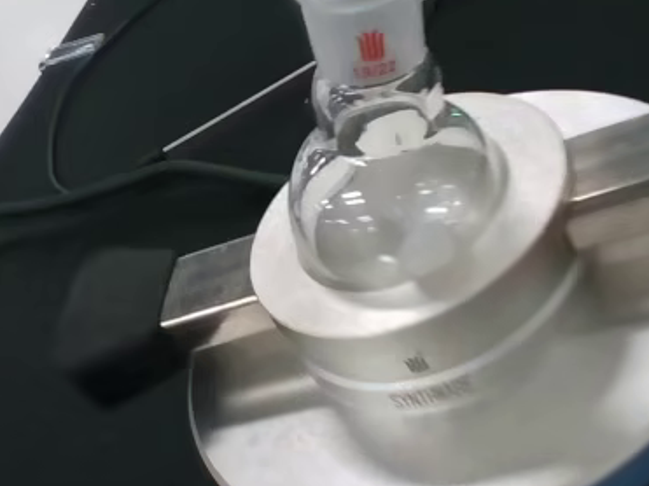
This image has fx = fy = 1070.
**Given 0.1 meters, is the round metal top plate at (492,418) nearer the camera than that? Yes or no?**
no

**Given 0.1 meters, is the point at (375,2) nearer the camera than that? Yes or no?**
no

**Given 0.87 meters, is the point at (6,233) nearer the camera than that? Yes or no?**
yes

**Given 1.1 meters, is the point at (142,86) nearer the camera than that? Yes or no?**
yes

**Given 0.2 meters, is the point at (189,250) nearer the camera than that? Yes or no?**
no

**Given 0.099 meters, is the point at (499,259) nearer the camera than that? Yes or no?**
no

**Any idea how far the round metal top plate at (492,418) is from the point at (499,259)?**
approx. 0.037 meters

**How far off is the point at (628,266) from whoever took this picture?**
approx. 0.243 meters

